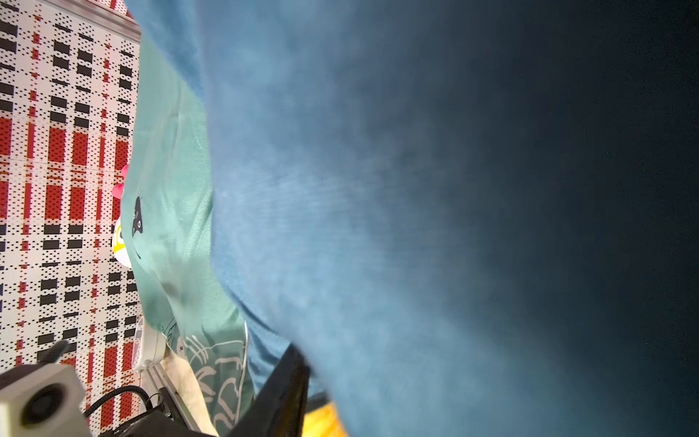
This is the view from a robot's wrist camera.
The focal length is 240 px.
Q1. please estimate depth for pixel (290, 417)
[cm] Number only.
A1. 7.7

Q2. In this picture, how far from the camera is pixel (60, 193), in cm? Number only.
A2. 55.4

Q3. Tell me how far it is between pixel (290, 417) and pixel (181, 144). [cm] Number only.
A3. 24.5

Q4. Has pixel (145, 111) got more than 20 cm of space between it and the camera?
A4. Yes

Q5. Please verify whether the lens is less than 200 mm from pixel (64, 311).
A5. No

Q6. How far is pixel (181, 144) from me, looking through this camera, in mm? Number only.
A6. 234

